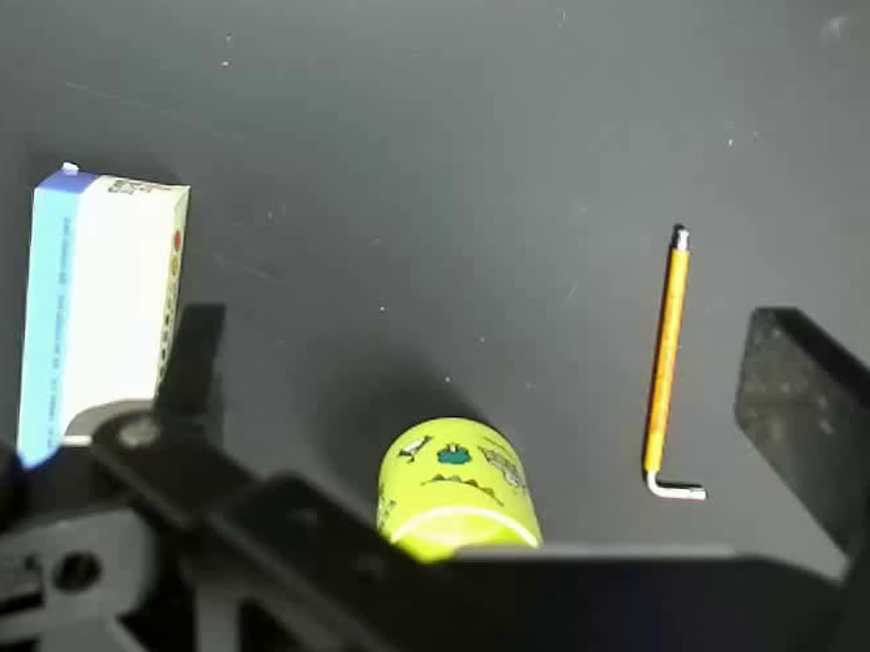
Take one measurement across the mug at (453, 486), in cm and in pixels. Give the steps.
Real size: about 7.9 cm
Edges: (377, 497), (526, 477)
Apparent size = sqrt((526 - 377)^2 + (497 - 477)^2) = 150 px
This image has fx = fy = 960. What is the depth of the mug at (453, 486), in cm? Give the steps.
Distance = focal length * real size / apparent size = 960 * 7.9 / 150 = 50.6 cm
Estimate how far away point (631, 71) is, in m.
0.486
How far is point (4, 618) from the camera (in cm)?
11.1
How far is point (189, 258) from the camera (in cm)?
53.8
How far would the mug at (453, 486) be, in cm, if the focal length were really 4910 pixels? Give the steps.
Distance = focal length * real size / apparent size = 4910 * 7.9 / 150 = 258.6 cm
